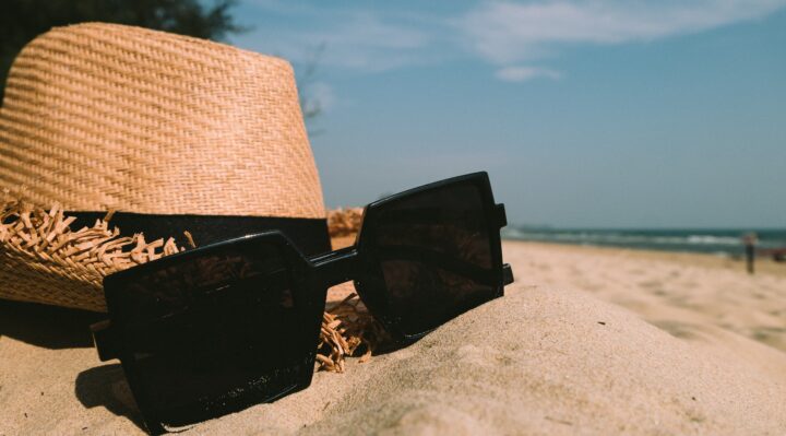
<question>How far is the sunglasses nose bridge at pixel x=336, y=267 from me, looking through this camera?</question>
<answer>It's about 22.3 centimeters away.</answer>
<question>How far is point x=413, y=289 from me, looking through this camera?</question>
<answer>It's about 24.1 centimeters away.</answer>
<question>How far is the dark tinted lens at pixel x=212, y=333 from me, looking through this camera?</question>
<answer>It's about 21.4 centimeters away.</answer>
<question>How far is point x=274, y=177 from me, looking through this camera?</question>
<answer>It's about 26.6 centimeters away.</answer>
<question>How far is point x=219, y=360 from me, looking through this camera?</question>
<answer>It's about 21.4 centimeters away.</answer>
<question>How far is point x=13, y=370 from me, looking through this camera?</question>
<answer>It's about 24.1 centimeters away.</answer>
